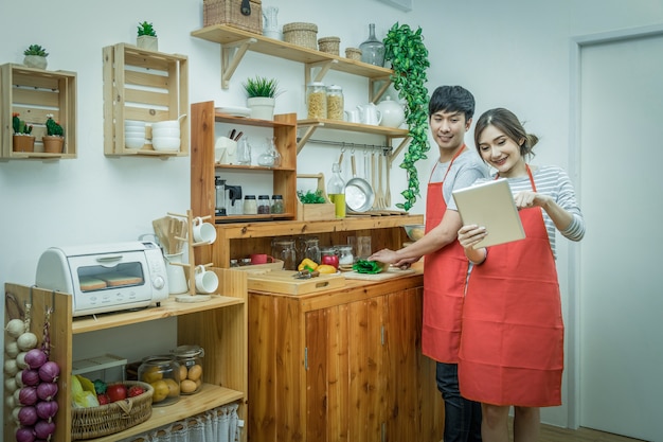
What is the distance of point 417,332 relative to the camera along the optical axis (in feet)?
10.5

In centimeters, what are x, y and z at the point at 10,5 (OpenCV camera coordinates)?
(-113, -76, 230)

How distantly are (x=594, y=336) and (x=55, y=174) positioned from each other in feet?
9.86

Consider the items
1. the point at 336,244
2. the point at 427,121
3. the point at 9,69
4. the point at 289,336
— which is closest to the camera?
the point at 9,69

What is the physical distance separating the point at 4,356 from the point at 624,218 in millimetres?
3151

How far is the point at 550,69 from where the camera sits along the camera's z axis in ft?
12.7

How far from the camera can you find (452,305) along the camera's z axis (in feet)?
8.99

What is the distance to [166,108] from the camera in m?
2.80

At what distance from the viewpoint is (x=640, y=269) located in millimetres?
3613

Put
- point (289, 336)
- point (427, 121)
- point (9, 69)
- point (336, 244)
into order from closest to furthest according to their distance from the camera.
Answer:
point (9, 69), point (289, 336), point (336, 244), point (427, 121)

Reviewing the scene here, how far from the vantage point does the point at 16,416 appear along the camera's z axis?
2.11 meters

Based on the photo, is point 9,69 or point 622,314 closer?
point 9,69

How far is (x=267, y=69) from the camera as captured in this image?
10.9 ft

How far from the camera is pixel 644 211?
359 cm

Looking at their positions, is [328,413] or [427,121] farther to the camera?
[427,121]

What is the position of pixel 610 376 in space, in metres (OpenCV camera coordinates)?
(1.60, 0.89, 3.72)

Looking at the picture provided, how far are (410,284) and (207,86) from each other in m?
1.35

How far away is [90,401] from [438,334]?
1.41m

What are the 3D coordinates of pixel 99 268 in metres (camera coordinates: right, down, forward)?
(-0.80, 0.16, 2.24)

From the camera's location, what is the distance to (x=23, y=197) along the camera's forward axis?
7.69 feet

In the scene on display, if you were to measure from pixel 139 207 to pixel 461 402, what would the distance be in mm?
1605

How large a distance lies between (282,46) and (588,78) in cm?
185
